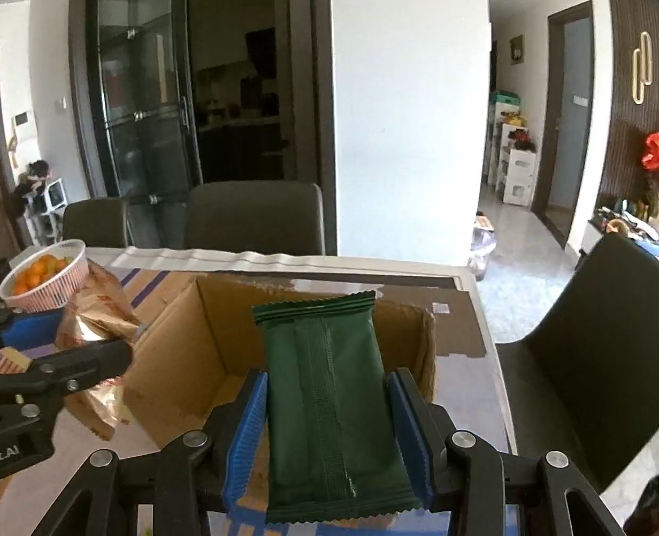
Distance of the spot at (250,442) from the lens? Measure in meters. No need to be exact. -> Around 0.08m
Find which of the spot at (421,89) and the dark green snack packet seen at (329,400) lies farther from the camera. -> The spot at (421,89)
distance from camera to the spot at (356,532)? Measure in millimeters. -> Around 219mm
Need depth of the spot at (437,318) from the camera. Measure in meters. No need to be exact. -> Around 0.47m
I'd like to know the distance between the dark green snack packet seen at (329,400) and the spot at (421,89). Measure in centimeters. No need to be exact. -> Around 124cm
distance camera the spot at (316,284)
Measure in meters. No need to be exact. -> Around 0.56m
